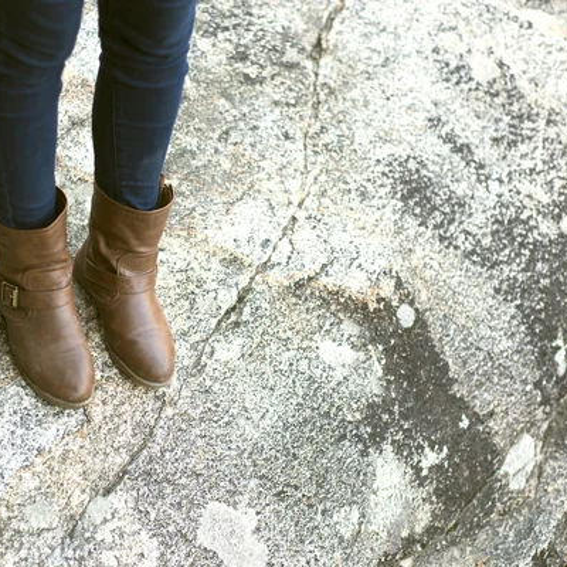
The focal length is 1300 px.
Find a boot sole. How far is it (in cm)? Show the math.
Pixel: (54, 399)
Endpoints: (20, 376), (84, 406)
Apparent span = sqrt((84 - 20)^2 + (406 - 376)^2) = 71 px
True span ≈ 9.1 cm
Depth = focal length * true span / apparent span = 1300 * 9.1 / 71 = 166.6 cm
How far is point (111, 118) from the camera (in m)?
1.55
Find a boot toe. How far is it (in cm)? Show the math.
Pixel: (63, 379)
Endpoints: (21, 373), (94, 380)
Apparent span = sqrt((94 - 21)^2 + (380 - 373)^2) = 73 px
True span ≈ 9.3 cm
Depth = focal length * true span / apparent span = 1300 * 9.3 / 73 = 165.6 cm
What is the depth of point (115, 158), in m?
1.59
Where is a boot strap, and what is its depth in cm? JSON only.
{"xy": [27, 296], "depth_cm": 165.2}
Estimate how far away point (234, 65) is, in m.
2.15
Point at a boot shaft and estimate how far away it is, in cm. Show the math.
Pixel: (126, 233)
Endpoints: (92, 261), (173, 194)
Apparent span = sqrt((173 - 92)^2 + (261 - 194)^2) = 105 px
True span ≈ 13.5 cm
Depth = focal length * true span / apparent span = 1300 * 13.5 / 105 = 167.1 cm
